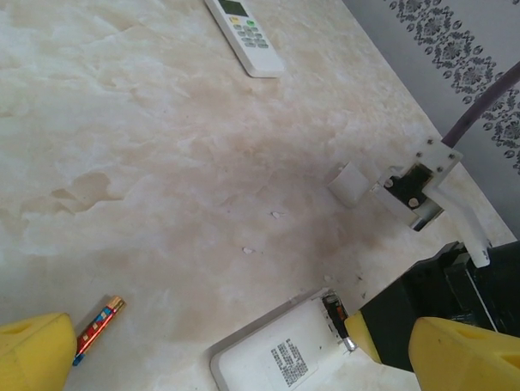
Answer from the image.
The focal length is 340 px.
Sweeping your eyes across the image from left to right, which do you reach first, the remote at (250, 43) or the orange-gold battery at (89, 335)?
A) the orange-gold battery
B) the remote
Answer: A
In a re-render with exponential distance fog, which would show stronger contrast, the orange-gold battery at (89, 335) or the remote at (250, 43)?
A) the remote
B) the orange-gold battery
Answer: B
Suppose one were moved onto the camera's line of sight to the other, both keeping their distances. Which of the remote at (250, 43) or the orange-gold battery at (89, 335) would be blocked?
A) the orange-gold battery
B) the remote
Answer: B
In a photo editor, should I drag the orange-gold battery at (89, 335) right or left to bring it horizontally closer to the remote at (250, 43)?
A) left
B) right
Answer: B
